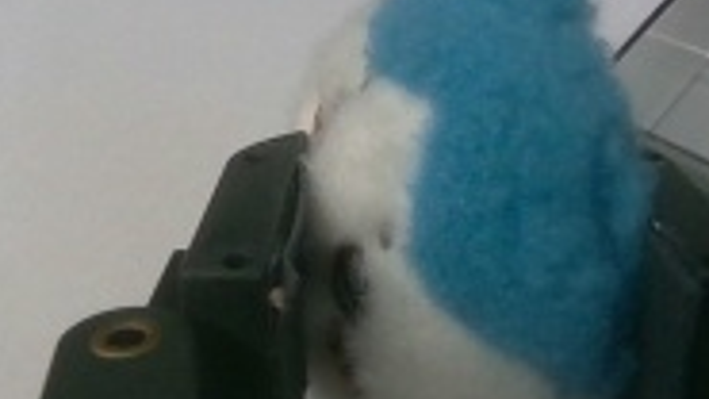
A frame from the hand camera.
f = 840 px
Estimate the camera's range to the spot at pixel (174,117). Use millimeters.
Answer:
That's 294 mm.
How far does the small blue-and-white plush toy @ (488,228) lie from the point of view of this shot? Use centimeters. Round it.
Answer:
About 8 cm.
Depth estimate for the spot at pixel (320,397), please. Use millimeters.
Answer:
The depth is 93 mm.
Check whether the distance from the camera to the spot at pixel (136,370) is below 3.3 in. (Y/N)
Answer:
Y.
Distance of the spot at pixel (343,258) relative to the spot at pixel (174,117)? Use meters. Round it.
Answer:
That's roughly 0.22 m.
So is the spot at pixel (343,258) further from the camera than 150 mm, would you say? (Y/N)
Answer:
N.
